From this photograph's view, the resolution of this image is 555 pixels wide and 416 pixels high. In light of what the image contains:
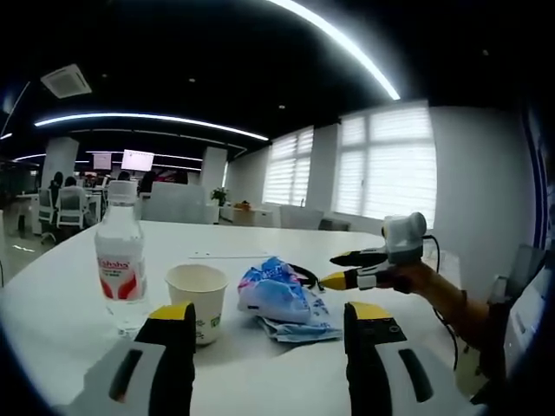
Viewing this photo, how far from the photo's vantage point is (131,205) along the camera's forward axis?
5.42 inches

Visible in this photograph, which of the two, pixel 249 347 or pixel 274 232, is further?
pixel 274 232

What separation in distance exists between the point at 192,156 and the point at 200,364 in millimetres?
6187

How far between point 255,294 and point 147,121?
549.7 centimetres

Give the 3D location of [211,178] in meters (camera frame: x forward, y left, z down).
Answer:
(5.609, 2.060, -1.343)

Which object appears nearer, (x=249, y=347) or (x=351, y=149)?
(x=249, y=347)

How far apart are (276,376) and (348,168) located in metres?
3.166

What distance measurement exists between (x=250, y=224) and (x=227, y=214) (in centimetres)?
53.6

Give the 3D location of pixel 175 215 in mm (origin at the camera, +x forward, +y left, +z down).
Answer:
(1311, 787, -34)

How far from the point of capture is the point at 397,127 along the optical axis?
2.023 m

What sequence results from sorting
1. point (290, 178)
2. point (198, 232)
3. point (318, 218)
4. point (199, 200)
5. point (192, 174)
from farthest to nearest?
point (192, 174)
point (290, 178)
point (318, 218)
point (199, 200)
point (198, 232)

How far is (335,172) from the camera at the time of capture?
3.071 m

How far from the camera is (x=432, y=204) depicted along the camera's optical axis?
5.313 ft

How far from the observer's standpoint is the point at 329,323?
0.233 metres

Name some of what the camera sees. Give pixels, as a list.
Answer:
- ceiling air vent [66,81]

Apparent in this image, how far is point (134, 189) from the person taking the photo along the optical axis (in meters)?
0.139

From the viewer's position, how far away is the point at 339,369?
0.486ft

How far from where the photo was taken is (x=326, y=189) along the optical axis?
321.2cm
